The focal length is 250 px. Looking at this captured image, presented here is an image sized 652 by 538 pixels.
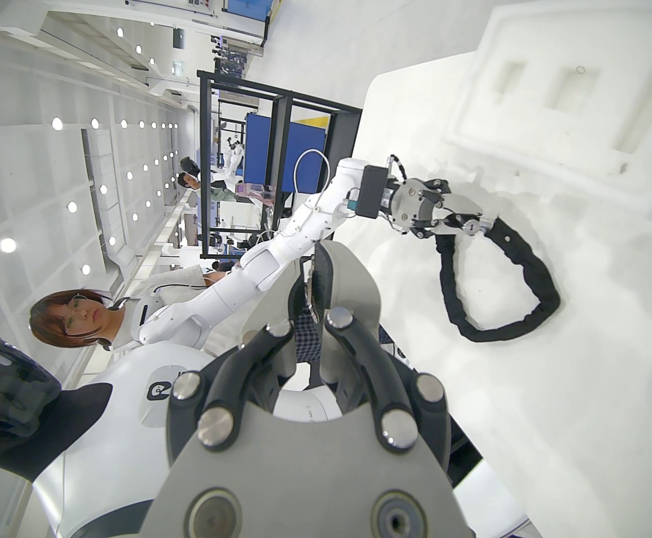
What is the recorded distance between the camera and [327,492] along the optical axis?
0.047 metres

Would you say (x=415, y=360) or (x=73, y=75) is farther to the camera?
(x=73, y=75)

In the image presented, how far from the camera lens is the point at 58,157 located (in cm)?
300.1

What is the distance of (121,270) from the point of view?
4.310 m

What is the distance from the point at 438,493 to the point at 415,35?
198.2 centimetres

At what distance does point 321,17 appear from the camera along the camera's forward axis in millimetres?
2504

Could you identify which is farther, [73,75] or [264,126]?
[73,75]

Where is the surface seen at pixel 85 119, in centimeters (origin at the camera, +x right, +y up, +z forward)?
(-349.4, 214.1, 345.9)

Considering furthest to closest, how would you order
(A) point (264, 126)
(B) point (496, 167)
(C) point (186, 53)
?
(C) point (186, 53) > (A) point (264, 126) > (B) point (496, 167)

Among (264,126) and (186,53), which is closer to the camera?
(264,126)

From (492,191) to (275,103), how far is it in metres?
1.093

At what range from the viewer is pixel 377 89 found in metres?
0.664

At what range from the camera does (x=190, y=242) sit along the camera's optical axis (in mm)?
5196

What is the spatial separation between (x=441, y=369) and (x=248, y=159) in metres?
1.823

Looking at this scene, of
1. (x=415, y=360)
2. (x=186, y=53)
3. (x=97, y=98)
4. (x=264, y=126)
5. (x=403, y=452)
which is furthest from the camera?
(x=186, y=53)

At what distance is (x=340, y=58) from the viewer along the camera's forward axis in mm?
2126

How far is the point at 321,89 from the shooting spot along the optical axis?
2.448 meters

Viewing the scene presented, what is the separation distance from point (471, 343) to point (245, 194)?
1004 mm

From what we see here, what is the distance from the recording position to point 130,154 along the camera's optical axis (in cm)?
471.8

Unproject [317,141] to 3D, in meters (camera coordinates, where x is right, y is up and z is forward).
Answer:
(0.006, 1.026, 2.090)

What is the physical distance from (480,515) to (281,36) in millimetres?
5602

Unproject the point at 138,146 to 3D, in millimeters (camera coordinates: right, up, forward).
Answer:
(-3714, 2370, 4957)

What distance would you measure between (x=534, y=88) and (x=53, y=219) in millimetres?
4551
